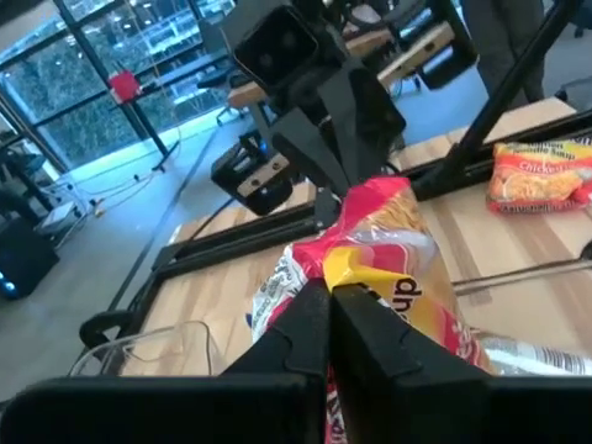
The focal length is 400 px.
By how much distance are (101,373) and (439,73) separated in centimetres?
56.1

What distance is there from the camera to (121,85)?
13.766 ft

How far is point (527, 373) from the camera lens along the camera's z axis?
26.5cm

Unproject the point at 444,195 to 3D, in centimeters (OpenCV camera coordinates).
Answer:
(21.6, -3.8, 58.1)

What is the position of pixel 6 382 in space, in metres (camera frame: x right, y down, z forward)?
(-1.676, 0.934, 2.275)

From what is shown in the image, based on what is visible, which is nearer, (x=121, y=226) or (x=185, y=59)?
(x=121, y=226)

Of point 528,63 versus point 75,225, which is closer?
point 528,63

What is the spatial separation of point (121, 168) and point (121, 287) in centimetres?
283.2

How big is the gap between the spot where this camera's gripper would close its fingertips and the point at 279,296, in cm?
1.6

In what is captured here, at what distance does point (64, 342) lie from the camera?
2382 millimetres

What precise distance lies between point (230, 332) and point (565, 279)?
391 millimetres

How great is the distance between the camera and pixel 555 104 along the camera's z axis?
2.126 feet

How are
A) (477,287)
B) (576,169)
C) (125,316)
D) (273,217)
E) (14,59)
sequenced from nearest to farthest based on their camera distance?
(477,287) → (576,169) → (125,316) → (273,217) → (14,59)

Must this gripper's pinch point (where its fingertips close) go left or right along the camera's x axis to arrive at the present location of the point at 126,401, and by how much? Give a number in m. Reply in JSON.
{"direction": "left", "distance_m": 0.025}

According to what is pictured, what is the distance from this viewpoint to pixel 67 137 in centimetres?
487.6

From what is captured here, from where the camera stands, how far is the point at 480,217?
1.676 feet

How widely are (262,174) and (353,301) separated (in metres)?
0.202

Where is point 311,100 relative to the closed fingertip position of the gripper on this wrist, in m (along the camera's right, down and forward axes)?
(0.000, -0.098, 0.148)

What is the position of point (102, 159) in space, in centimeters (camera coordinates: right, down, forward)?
(-244.3, -78.7, 503.3)

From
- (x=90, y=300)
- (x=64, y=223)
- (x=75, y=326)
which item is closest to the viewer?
(x=75, y=326)

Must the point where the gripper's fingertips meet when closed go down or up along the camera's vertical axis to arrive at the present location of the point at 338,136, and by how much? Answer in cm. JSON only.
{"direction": "up", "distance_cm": 6.8}

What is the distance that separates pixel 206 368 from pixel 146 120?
15.659 ft

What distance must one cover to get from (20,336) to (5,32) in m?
3.507

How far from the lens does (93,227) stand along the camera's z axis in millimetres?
3835

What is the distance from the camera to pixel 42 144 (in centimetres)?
489.0

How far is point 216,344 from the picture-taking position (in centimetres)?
51.9
